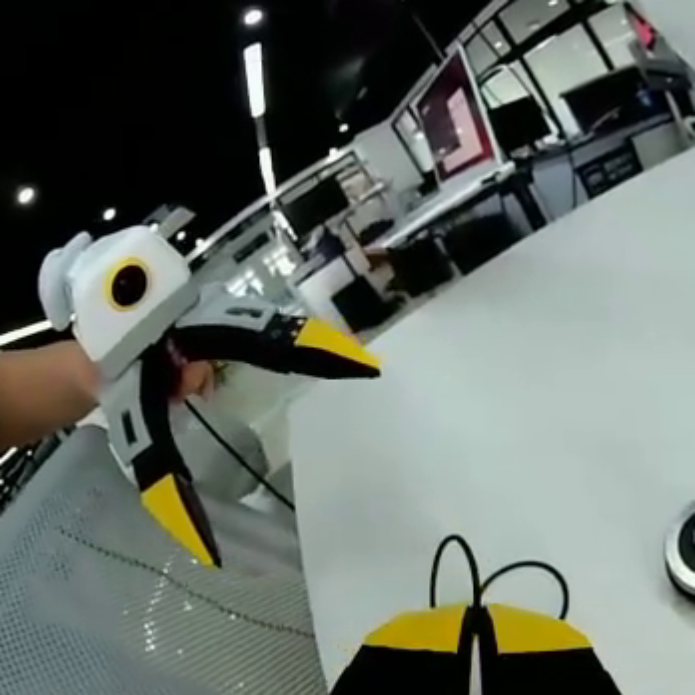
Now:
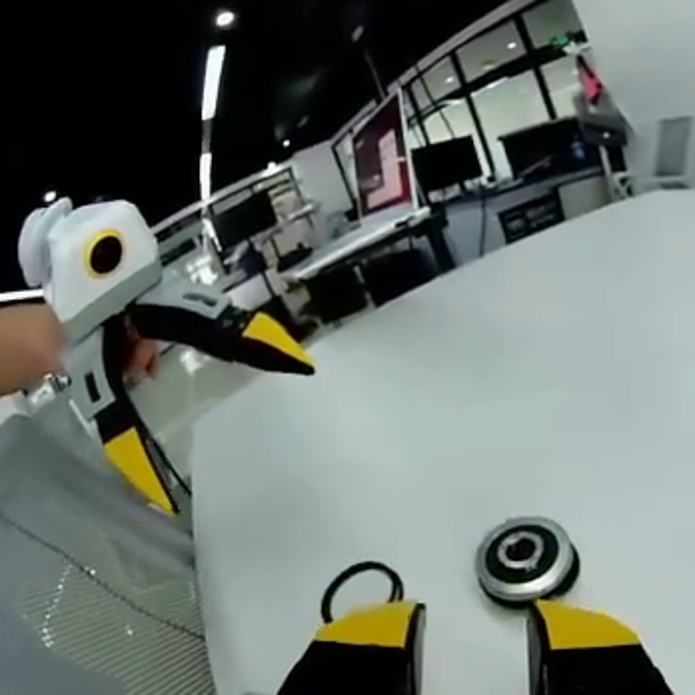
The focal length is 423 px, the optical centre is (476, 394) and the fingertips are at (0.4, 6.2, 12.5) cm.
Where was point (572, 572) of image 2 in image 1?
out of view
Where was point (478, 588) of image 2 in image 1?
[666, 581]
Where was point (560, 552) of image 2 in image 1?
out of view
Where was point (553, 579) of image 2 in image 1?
out of view
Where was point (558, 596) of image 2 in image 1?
out of view
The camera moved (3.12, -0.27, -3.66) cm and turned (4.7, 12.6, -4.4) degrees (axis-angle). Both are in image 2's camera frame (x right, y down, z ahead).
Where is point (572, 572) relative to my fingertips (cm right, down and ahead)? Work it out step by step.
Same point in image 1: out of view, so can't triangulate
Depth by eye ≈ 16.2 cm
Right of the camera ≈ 4.0 cm
Down from the camera ≈ 7.4 cm
From the fingertips = (right, down, depth) - fingertips = (4.0, 7.4, 16.2) - (0.4, 6.2, 12.5) = (3.6, 1.2, 3.7) cm
Would closing now pinch that exact spot? no
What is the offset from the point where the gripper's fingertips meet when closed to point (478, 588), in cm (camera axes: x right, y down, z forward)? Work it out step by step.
Same point in image 1: (666, 581)
Lens distortion: too large to triangulate
Depth by eye ≈ 17.9 cm
Right of the camera ≈ 0.1 cm
Down from the camera ≈ 8.8 cm
From the fingertips = (right, down, depth) - fingertips = (0.1, 8.8, 17.9) - (0.4, 6.2, 12.5) = (-0.3, 2.6, 5.4) cm
Would closing now pinch that exact spot? no
